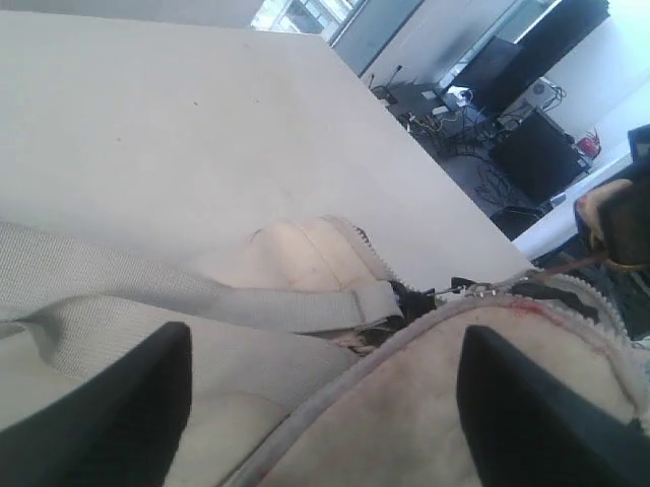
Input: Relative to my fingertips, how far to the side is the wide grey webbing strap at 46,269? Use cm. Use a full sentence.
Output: The sideways correction needed to align the end effector with the wide grey webbing strap at 46,269 is 13.3 centimeters left.
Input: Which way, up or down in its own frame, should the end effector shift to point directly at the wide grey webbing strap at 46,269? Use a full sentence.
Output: For pointing at the wide grey webbing strap at 46,269, the required vertical shift in the gripper's frame is down.
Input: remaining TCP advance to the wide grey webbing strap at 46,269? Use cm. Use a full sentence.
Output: The approach depth from the fingertips to the wide grey webbing strap at 46,269 is about 11.4 centimeters.
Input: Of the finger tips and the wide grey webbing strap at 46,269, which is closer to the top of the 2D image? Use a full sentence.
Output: The wide grey webbing strap at 46,269 is closer to the top edge than the finger tips.
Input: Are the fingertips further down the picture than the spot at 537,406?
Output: No.
